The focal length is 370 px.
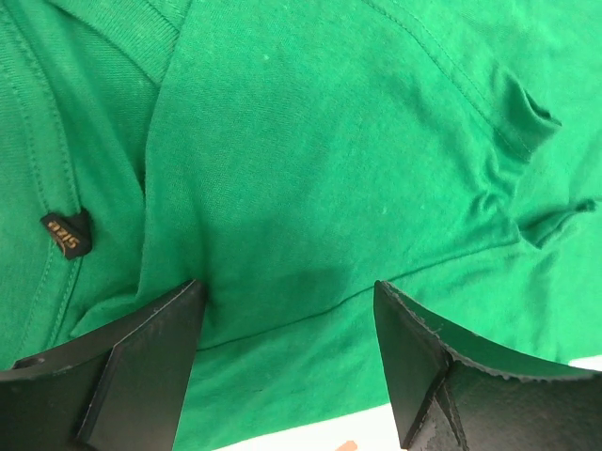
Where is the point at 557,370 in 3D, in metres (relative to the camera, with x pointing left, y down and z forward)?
(-0.043, 0.024, 0.062)

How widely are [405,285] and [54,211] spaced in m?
0.150

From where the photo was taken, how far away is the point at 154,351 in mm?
100

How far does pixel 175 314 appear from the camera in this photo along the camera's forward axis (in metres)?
0.117

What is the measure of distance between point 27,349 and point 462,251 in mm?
191

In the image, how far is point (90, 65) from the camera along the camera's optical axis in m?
0.109

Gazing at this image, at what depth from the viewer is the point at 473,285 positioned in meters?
0.202

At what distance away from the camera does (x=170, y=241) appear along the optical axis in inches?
5.17

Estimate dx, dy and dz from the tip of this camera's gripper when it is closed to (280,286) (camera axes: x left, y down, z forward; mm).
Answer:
(3, 0, 7)

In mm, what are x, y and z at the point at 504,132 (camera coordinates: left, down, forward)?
(-97, -47, 178)

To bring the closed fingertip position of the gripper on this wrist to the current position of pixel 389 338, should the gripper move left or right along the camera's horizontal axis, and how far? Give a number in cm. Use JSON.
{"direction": "right", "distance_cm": 3.6}

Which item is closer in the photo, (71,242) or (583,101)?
(71,242)

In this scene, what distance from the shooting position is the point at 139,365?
9.1cm

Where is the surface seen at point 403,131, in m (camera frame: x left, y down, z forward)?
(-0.041, -0.041, 0.155)

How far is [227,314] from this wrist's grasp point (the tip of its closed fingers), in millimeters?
27

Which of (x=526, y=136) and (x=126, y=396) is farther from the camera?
(x=526, y=136)

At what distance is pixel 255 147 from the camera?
13.3cm

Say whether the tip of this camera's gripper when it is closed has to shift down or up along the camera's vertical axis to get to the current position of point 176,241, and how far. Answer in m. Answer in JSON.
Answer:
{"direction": "up", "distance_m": 0.020}

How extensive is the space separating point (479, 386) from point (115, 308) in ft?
0.386

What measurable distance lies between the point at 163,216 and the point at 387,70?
0.102 meters

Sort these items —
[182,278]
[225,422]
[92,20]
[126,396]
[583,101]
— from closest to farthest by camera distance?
[126,396] → [92,20] → [182,278] → [225,422] → [583,101]

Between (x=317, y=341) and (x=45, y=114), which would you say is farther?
(x=317, y=341)

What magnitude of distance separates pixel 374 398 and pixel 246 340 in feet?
0.299

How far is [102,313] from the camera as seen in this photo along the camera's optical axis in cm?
12.7

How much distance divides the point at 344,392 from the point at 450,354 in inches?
5.09

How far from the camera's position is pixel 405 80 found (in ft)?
0.485

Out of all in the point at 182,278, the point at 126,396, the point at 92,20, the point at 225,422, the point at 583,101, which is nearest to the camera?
the point at 126,396
